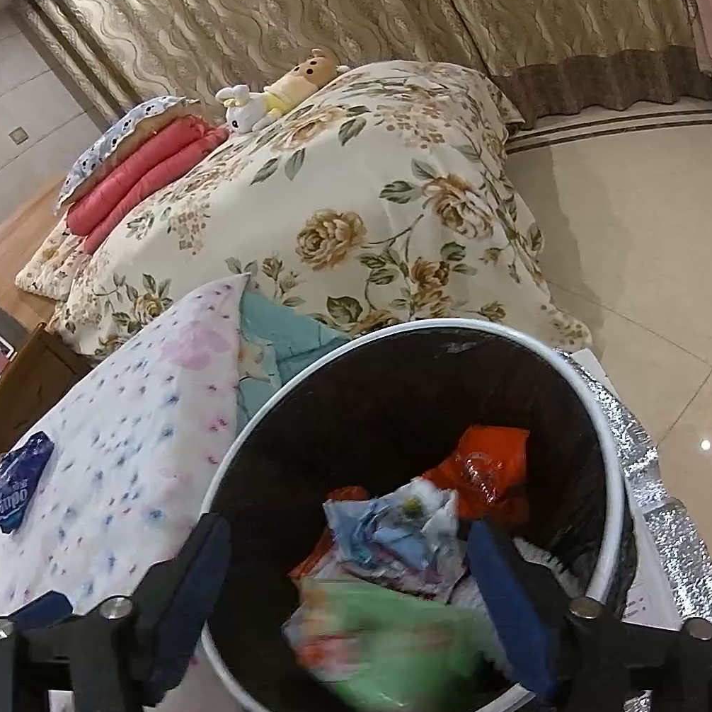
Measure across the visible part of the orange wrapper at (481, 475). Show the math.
Actual span ≈ 5.9 cm
Opposite edges: (422, 475), (526, 475)
Span in pixels = 526 - 422 = 104 px
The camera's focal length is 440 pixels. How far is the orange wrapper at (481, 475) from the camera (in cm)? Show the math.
Distance = focal length · actual span / span in pixels = 440 · 5.9 / 104 = 25.0 cm
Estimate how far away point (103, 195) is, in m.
1.14
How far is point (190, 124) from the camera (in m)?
1.12
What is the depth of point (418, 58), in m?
1.29
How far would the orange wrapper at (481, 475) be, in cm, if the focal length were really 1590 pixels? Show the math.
Distance = focal length · actual span / span in pixels = 1590 · 5.9 / 104 = 90.2 cm
